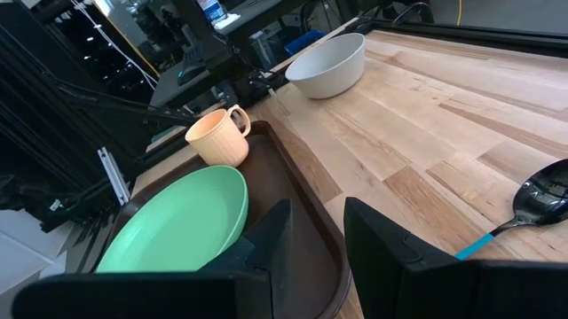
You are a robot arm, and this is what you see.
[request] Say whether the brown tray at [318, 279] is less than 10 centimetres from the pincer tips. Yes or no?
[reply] no
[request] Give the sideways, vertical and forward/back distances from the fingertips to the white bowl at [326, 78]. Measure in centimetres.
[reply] right: 5.7 centimetres, up: 1.3 centimetres, forward: 44.4 centimetres
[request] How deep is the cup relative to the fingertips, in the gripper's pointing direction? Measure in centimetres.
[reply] 36.7 centimetres
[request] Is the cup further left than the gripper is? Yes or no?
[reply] yes
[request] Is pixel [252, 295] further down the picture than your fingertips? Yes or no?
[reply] yes
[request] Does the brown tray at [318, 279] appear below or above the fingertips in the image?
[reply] below
